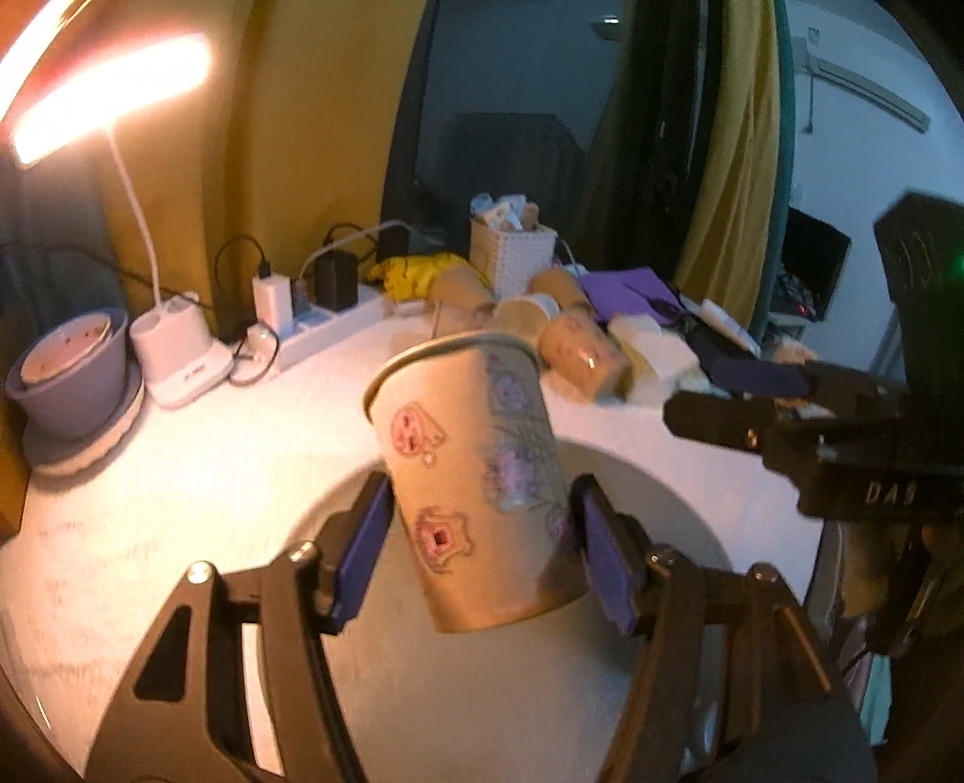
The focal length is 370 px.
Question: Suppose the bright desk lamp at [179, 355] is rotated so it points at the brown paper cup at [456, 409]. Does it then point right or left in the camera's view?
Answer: Right

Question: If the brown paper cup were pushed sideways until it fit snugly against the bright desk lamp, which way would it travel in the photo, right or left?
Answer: Left

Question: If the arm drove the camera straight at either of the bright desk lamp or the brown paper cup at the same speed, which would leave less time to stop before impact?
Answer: The brown paper cup

